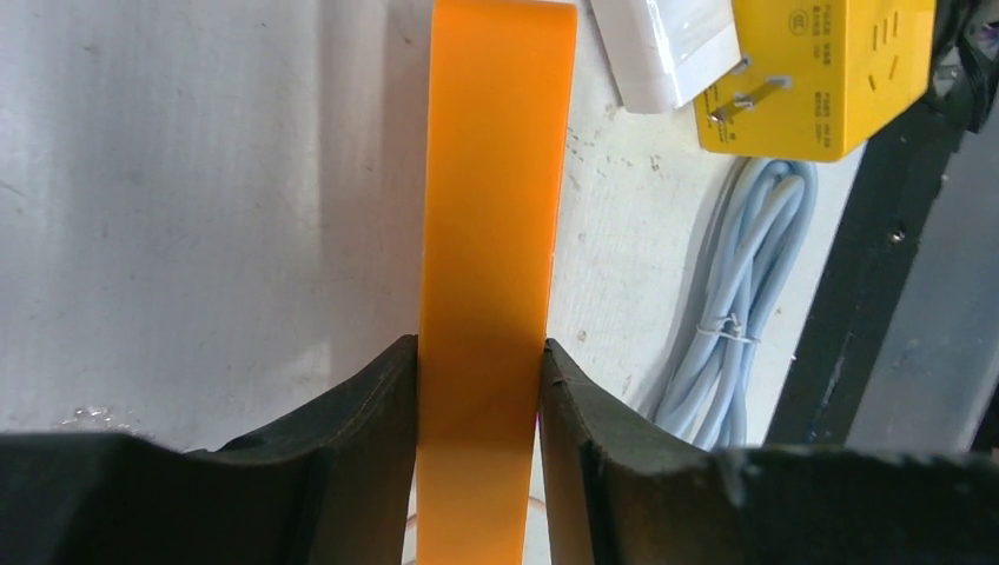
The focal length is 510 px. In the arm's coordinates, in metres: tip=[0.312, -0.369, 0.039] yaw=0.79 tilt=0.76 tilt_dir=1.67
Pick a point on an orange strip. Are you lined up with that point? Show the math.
Orange strip: at (504, 41)
Where the gripper would land if it went straight down: (479, 346)
Offset right in the image ≈ -0.006 m (measured parallel to the ground, though from here the point appears right of the landing spot)
Offset up in the image ≈ 0.079 m
Image right, in the arm's axes = (cos(yaw), sin(yaw)) = (cos(0.79), sin(0.79)) = (0.704, 0.710)
Image up, in the arm's axes = (-sin(yaw), cos(yaw)) = (-0.710, 0.704)
Move = offset right × image right + offset up × image up = -0.006 × (0.704, 0.710) + 0.079 × (-0.710, 0.704) = (-0.060, 0.051) m
New position = tip + move = (0.312, -0.369) + (-0.060, 0.051) = (0.252, -0.318) m
Length of the move = √((-0.060)² + 0.051²) = 0.079 m
Lined up (within 0.02 m)? 0.079 ≥ 0.02, so no
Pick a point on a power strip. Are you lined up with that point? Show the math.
Power strip: at (831, 75)
Where the gripper would land if it went straight down: (479, 346)
Offset right in the image ≈ 0.119 m
Offset up in the image ≈ 0.077 m
Image right, in the arm's axes = (cos(yaw), sin(yaw)) = (cos(0.79), sin(0.79)) = (0.704, 0.710)
Image up, in the arm's axes = (-sin(yaw), cos(yaw)) = (-0.710, 0.704)
Move = offset right × image right + offset up × image up = 0.119 × (0.704, 0.710) + 0.077 × (-0.710, 0.704) = (0.029, 0.139) m
New position = tip + move = (0.312, -0.369) + (0.029, 0.139) = (0.341, -0.230) m
Length of the move = √(0.029² + 0.139²) = 0.142 m
Lined up (within 0.02 m)? 0.142 ≥ 0.02, so no
